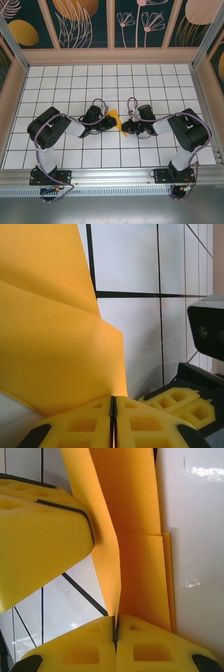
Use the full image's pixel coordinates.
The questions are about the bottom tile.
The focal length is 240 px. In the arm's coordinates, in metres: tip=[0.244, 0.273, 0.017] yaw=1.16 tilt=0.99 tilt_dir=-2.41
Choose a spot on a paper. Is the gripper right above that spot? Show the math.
Paper: at (117, 496)
Spot straight below the gripper: (132, 623)
Offset right in the image ≈ 0.002 m
Offset up in the image ≈ 0.051 m
Image right, in the arm's axes = (cos(yaw), sin(yaw)) = (cos(1.16), sin(1.16)) = (0.399, 0.917)
Image up, in the arm's axes = (-sin(yaw), cos(yaw)) = (-0.917, 0.399)
Move = offset right · image right + offset up · image up = 0.002 · (0.399, 0.917) + 0.051 · (-0.917, 0.399) = (-0.046, 0.022) m
Target = tip + move = (0.244, 0.273) + (-0.046, 0.022) = (0.198, 0.295) m
Distance to move = √((-0.046)² + 0.022²) = 0.051 m
Lined up (within 0.02 m)? 0.051 ≥ 0.02, so no
